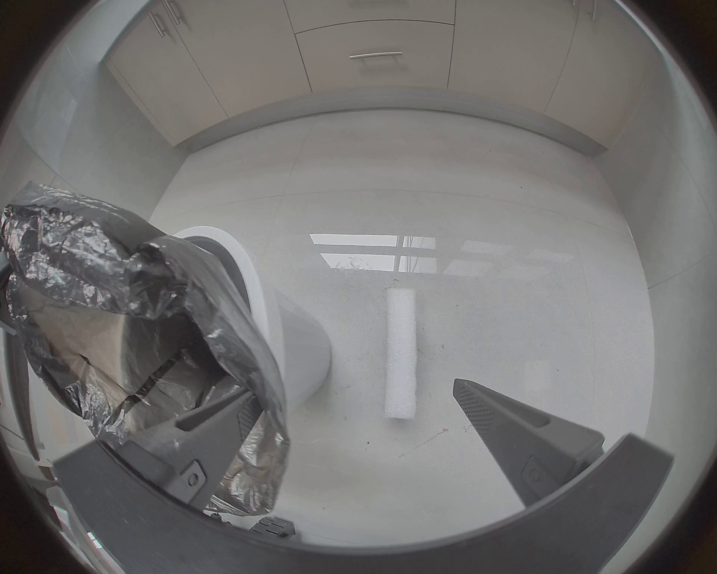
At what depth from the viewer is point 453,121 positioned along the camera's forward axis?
0.51 m

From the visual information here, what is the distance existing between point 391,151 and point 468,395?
23.29 inches

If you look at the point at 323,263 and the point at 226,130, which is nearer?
the point at 323,263

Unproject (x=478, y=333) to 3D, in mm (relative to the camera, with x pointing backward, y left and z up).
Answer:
(-313, -218, -85)

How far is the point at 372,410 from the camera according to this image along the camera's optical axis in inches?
11.72

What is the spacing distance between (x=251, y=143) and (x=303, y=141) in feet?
0.86

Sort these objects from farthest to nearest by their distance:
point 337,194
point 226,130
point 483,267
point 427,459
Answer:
point 226,130
point 337,194
point 483,267
point 427,459

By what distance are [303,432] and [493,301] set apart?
0.43 metres

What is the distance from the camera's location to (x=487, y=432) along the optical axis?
5.9cm

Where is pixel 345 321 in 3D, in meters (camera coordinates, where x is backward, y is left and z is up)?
(-0.351, 0.025, -0.062)

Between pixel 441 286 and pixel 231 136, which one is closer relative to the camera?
pixel 441 286

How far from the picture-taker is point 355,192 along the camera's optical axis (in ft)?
1.45

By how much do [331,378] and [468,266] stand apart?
336mm

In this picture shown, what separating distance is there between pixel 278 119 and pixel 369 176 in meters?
0.57

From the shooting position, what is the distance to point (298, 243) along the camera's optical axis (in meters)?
0.42

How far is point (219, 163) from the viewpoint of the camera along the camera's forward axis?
0.60m

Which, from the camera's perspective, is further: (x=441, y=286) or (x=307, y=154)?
(x=307, y=154)

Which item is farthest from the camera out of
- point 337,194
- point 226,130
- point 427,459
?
point 226,130

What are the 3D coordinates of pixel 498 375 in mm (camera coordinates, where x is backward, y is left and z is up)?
(-286, -254, -159)

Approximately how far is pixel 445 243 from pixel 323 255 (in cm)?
25.3

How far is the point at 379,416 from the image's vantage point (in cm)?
29.3

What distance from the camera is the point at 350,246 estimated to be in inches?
15.62

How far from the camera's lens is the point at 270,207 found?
465mm
